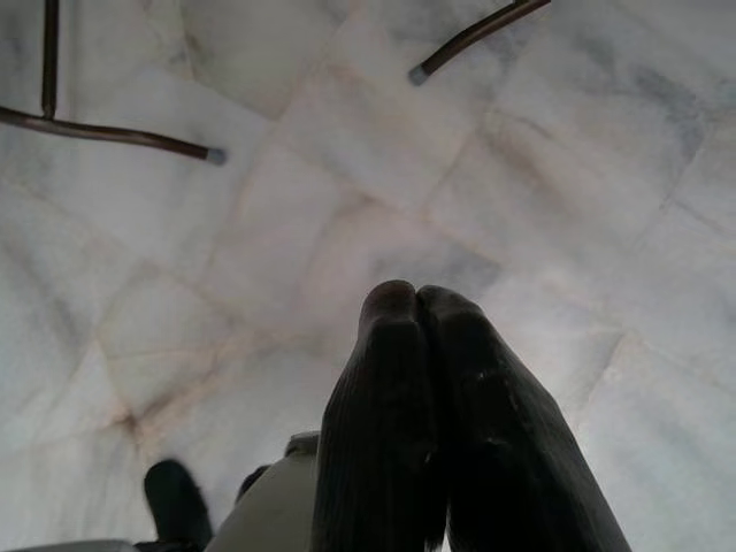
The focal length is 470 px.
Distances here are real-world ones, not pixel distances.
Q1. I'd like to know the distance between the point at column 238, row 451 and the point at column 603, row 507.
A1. 0.686 m

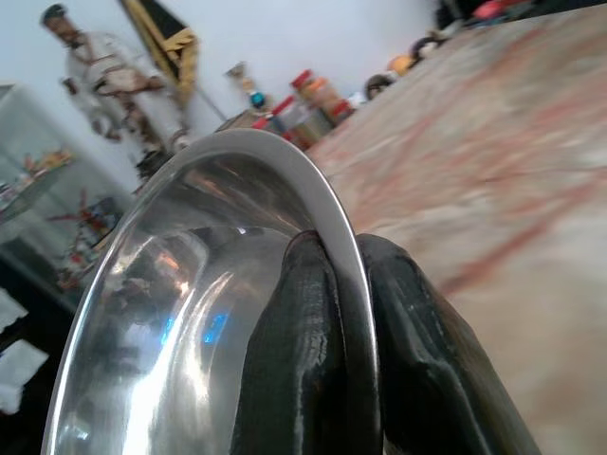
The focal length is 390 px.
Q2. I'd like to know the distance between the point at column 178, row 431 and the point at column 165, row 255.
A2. 0.076 m

